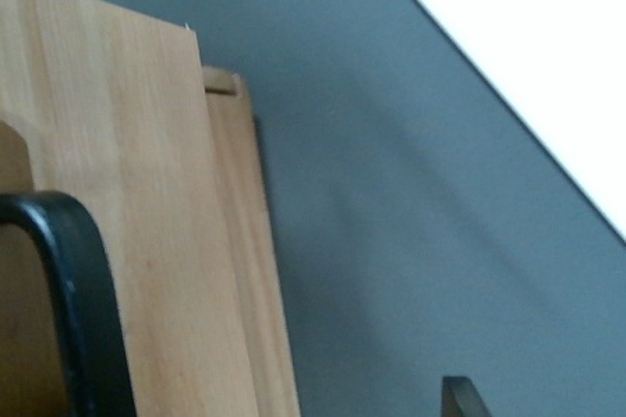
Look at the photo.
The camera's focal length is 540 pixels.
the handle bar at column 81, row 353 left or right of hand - left
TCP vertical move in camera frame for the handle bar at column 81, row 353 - up
